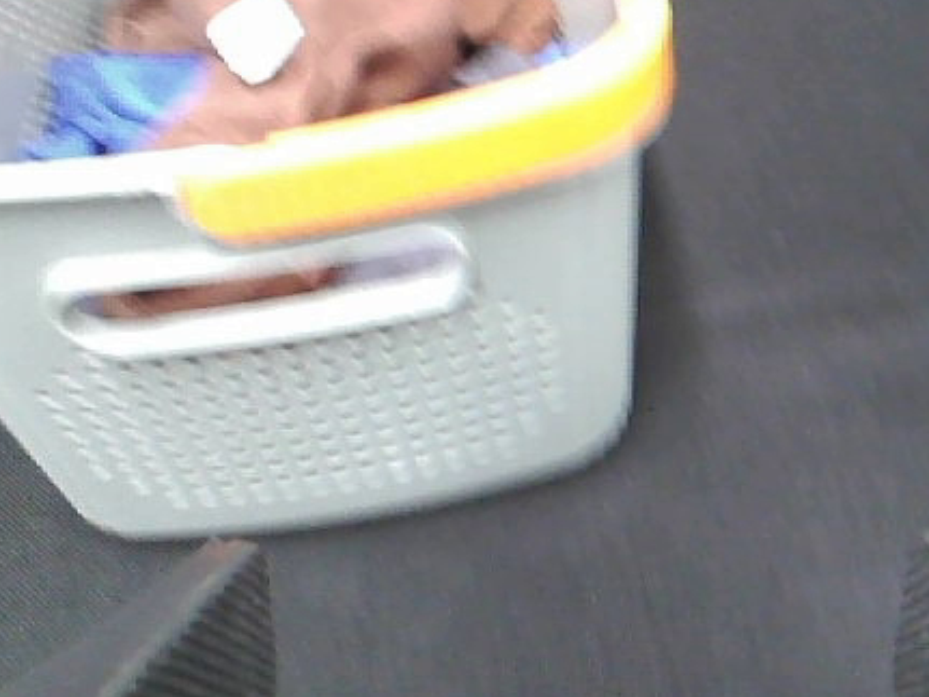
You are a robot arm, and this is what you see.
1. Robot, how far forward along the tool axis is the grey basket at <361, 413> from your fingertips?
(A) 46 cm
(B) 164 cm
(C) 24 cm
(D) 87 cm
(C) 24 cm
2. In the tool frame, what is the left/right and up/down move toward the crumpled reddish-brown towel at <339, 29>?
(A) 11 cm right / 3 cm down
(B) 11 cm left / 3 cm up
(C) 11 cm right / 3 cm up
(D) 11 cm left / 3 cm down
(B) 11 cm left / 3 cm up
3. Which way, and how far, should the hand shift sideways to be centered on the grey basket at <361, 413>?
(A) 7 cm left
(B) 7 cm right
(A) 7 cm left
4. Robot self-check: advance 94 cm in gripper direction; still short of the crumpled reddish-brown towel at <339, 29>?
(A) No
(B) Yes
(A) No
